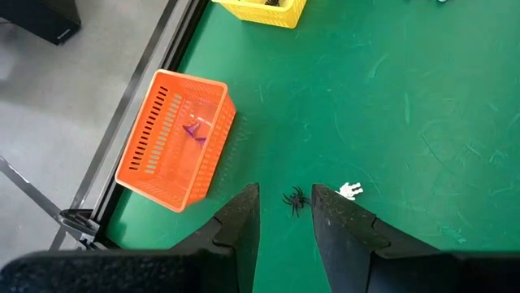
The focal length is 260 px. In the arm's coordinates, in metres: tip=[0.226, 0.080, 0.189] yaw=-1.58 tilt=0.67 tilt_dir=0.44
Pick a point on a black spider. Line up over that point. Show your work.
Black spider: at (296, 199)
Where the gripper would land: (330, 207)
Gap right in the image ≈ -0.037 m
Gap up in the image ≈ 0.010 m
Image right, in the arm's axes = (cos(yaw), sin(yaw)) = (cos(-1.58), sin(-1.58)) = (-0.009, -1.000)
Image up, in the arm's axes = (-sin(yaw), cos(yaw)) = (1.000, -0.009)
Move = gap right × image right + gap up × image up = -0.037 × (-0.009, -1.000) + 0.010 × (1.000, -0.009) = (0.010, 0.037) m
Goal = tip + move = (0.226, 0.080) + (0.010, 0.037) = (0.236, 0.117) m
Distance to move = √(0.010² + 0.037²) = 0.038 m
Lined up before the move (within 0.02 m)? 0.038 ≥ 0.02, so no
